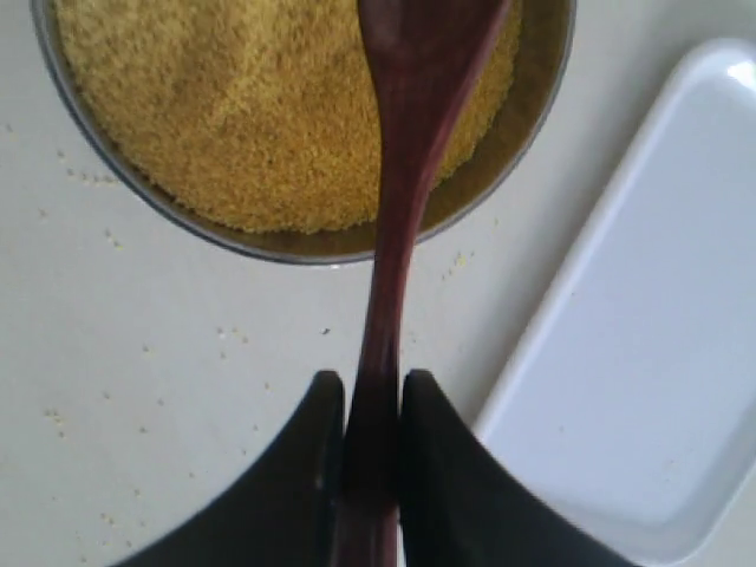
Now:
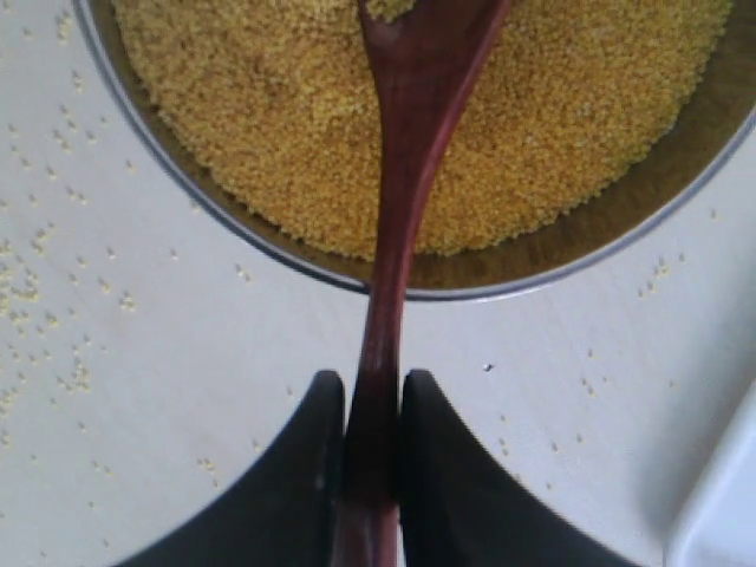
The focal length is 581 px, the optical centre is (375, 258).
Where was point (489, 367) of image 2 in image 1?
[326, 331]
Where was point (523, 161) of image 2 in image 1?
[370, 168]
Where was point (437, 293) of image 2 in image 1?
[301, 260]
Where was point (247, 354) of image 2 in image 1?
[111, 311]
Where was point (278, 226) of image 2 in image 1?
[173, 196]
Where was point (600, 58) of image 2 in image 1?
hidden
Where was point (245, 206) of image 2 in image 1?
[147, 177]
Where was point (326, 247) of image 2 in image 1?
[213, 217]
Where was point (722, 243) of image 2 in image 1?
[501, 244]
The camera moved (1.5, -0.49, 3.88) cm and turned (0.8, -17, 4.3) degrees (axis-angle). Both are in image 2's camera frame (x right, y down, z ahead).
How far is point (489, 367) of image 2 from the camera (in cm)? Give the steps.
Match in image 1: (326, 331)
Lens distortion: small
With the camera's turn undone = (326, 331) rotated by (-0.8, 17, -4.3) degrees = (506, 338)
Shift in y = 338 - 367 = -29 px
Pixels from centre = 338 - 258 = 80 px
Depth = (focal length * move down - pixels from centre * move ahead) / shift = (581 * (-0.49) - 80 * 3.88) / (-29) = (-284.69 - 310.4) / (-29) = -595.09 / (-29) = 20.5 cm
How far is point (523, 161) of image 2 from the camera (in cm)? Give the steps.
Match in image 1: (370, 168)
Lens distortion: small
With the camera's turn undone = (370, 168) rotated by (-0.8, 17, -4.3) degrees = (540, 167)
Shift in x = 540 - 523 = 17 px
Pixels from centre = 540 - 375 = 165 px
Depth = (focal length * move right - pixels from centre * move ahead) / shift = (581 * 1.5 - 165 * 3.88) / 17 = (871.5 - 640.2) / 17 = 231.3 / 17 = 13.6 cm
